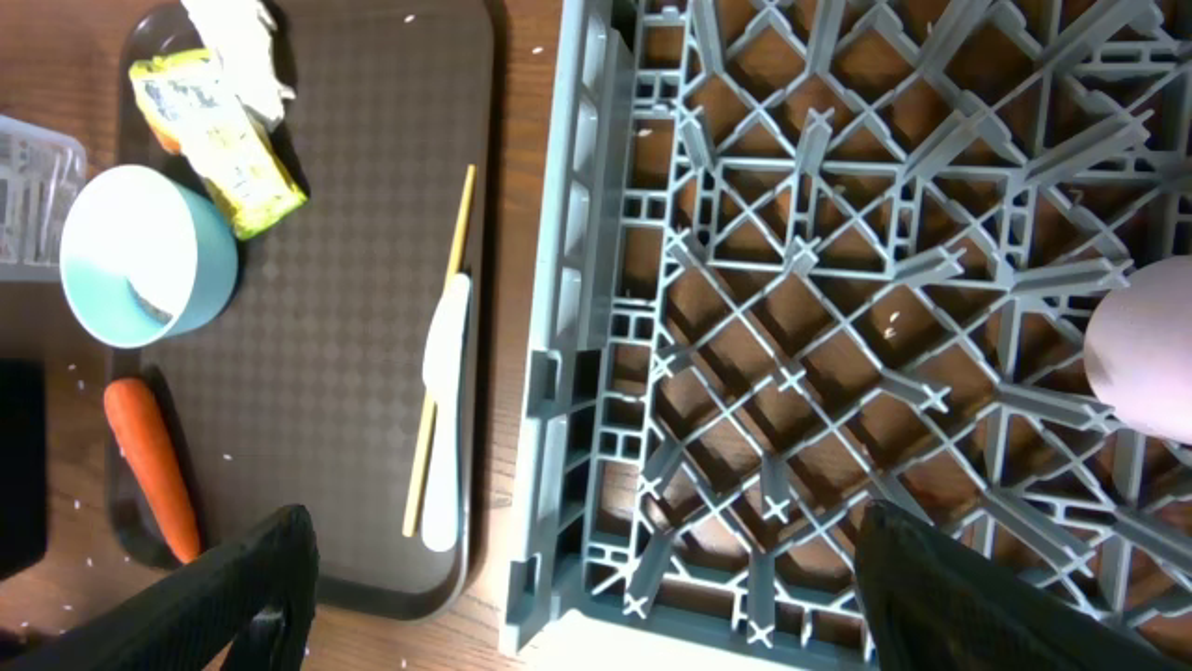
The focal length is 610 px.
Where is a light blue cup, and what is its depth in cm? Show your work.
Position in the image: (146, 232)
Edges: (62, 279), (228, 223)
Apparent span = √((228 − 62)² + (279 − 223)²) = 175 px
True span ≈ 12.0 cm
Depth = focal length × true span / apparent span = 610 × 12.0 / 175 = 41.8 cm
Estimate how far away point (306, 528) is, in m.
0.098
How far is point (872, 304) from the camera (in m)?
0.316
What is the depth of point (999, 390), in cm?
29.3
